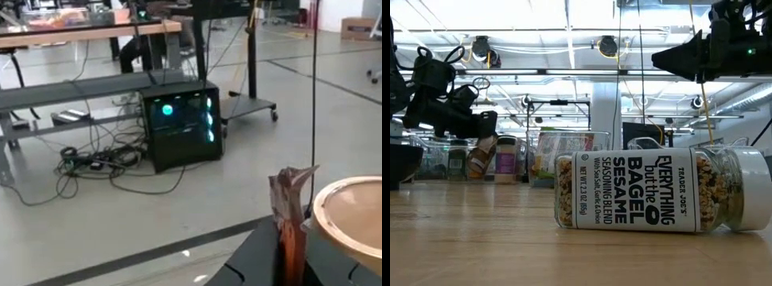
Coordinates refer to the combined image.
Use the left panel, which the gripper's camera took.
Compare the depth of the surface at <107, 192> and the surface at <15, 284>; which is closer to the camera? The surface at <15, 284> is in front.
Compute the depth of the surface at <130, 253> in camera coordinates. Somewhere near 5.2 feet.
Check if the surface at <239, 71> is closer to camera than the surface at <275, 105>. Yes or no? no
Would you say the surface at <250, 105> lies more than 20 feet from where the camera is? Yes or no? no
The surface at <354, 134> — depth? It's 8.2 feet away.
